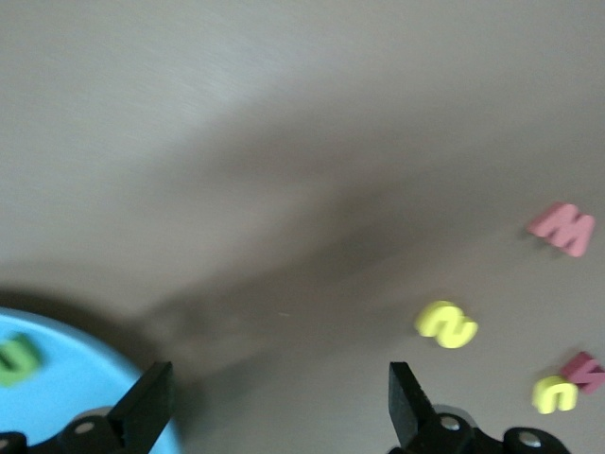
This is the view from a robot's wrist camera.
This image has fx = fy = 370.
Q: In a straight line, how far is the yellow letter near x=551, y=387 from the fingertips?
A: 19.7 cm, roughly.
